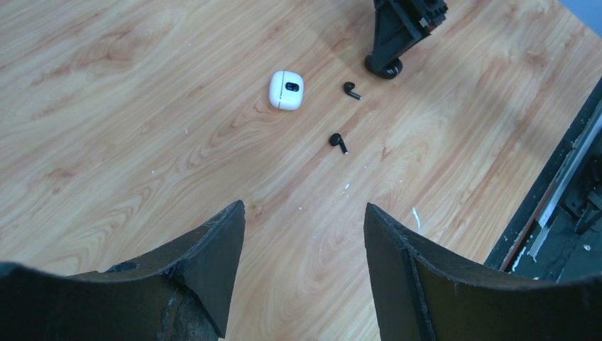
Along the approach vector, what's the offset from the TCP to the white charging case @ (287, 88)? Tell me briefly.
Approx. 260 millimetres.

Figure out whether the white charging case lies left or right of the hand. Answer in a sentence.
I'd say left.

